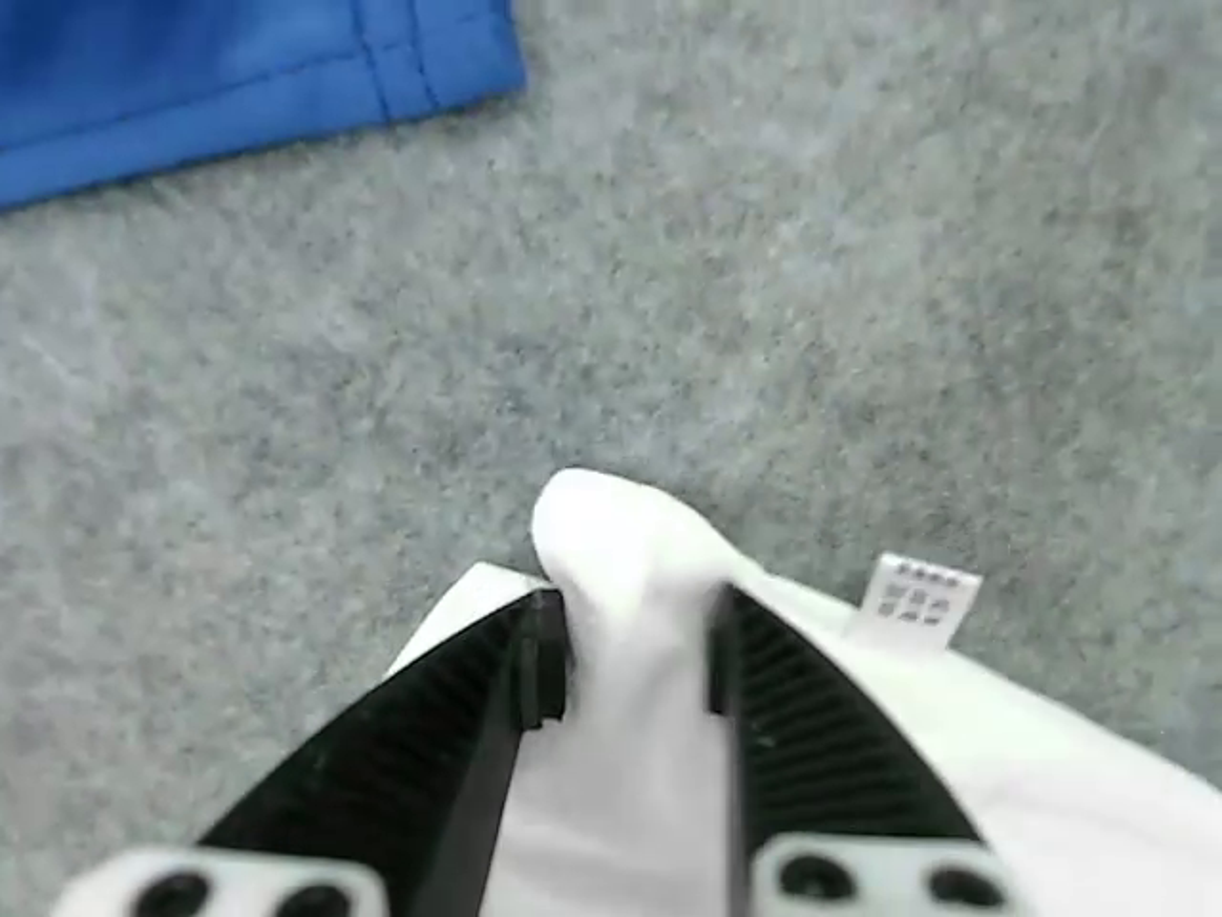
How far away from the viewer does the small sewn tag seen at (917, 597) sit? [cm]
13.4 centimeters.
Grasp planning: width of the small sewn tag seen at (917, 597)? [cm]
1.5 centimeters.
